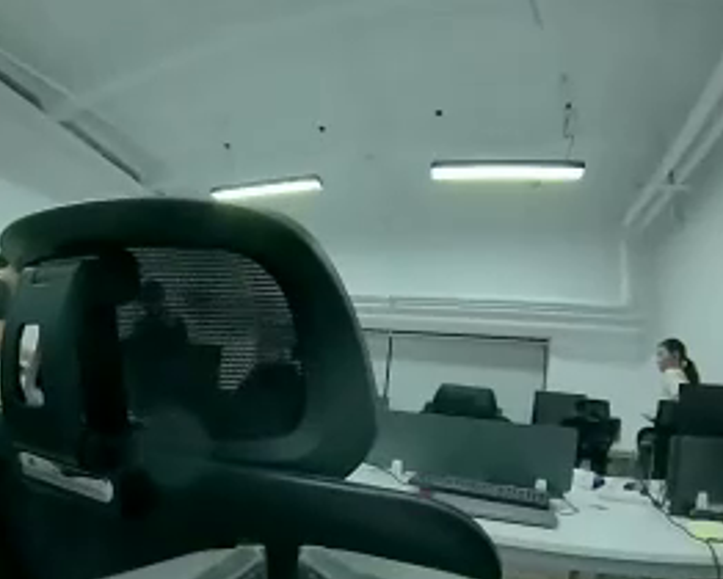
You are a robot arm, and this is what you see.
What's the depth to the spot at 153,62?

3.01 m

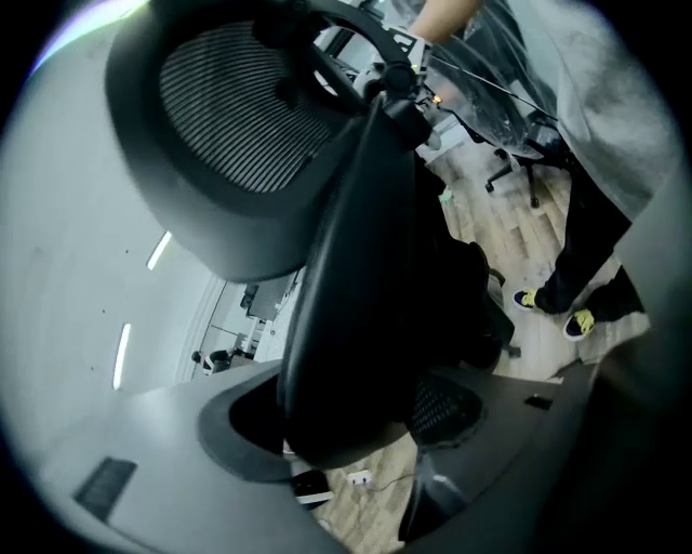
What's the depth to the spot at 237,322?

3.76 m

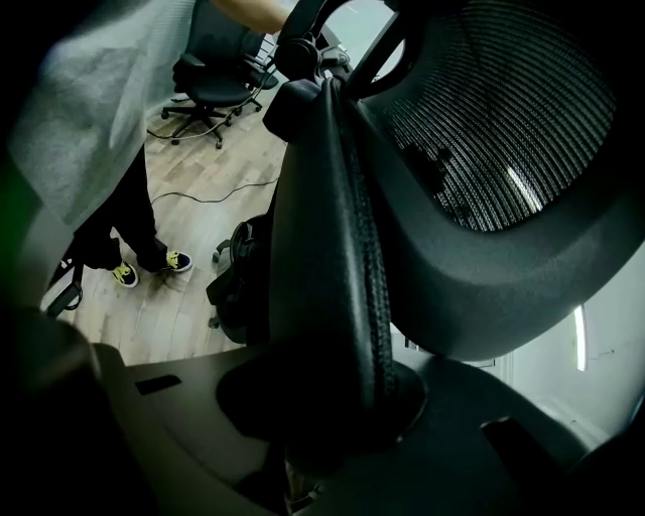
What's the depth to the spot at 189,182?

0.79 m

